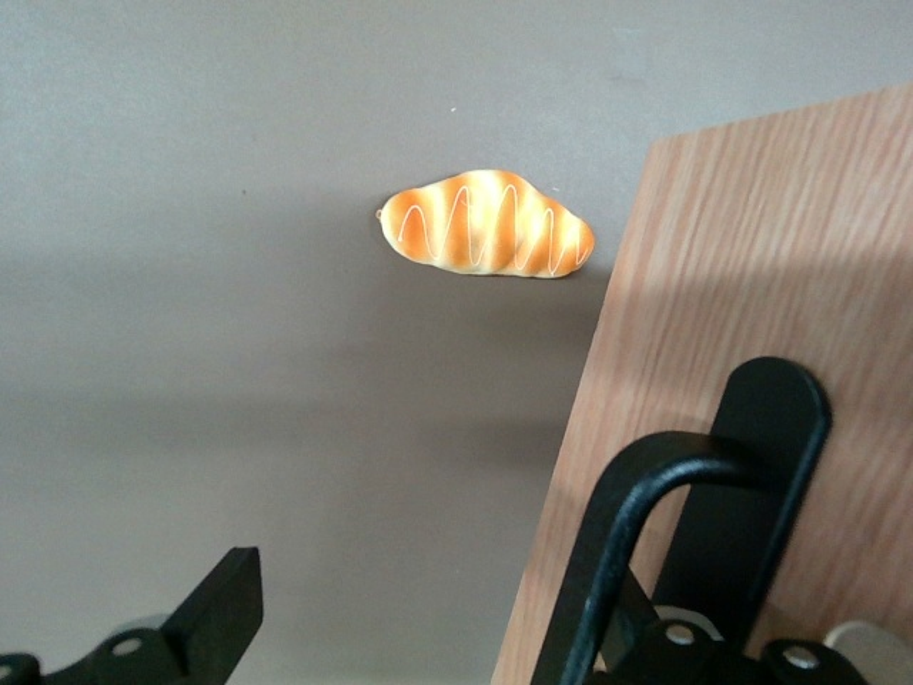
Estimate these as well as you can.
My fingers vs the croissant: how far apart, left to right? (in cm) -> Right: 3.0 cm
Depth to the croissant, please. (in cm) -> 32.2 cm
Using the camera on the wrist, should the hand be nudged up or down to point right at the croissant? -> Up
